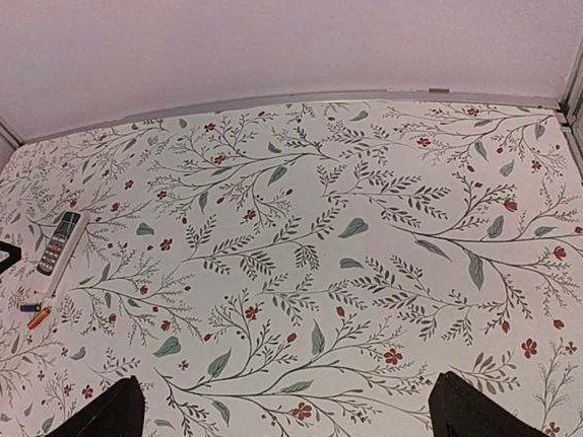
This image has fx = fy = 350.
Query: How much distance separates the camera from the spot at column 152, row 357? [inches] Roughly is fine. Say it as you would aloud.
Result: thirteen inches
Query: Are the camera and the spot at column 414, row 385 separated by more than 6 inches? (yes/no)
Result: yes
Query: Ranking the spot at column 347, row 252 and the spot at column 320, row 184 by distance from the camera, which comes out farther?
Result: the spot at column 320, row 184
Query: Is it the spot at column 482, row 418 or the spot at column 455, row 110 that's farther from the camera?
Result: the spot at column 455, row 110
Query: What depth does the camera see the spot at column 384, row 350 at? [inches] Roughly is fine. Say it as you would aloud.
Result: eleven inches
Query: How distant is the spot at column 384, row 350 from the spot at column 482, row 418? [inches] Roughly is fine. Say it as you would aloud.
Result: nine inches
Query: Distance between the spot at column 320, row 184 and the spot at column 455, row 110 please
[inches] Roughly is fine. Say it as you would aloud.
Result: eight inches
